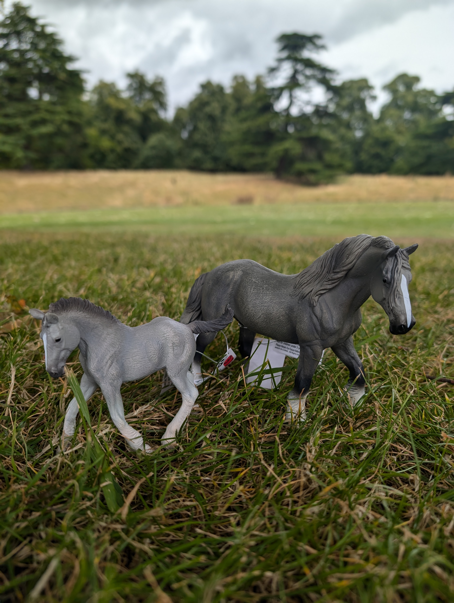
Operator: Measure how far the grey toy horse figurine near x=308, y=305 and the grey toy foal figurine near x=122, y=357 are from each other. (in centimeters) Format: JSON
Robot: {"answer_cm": 11.3}
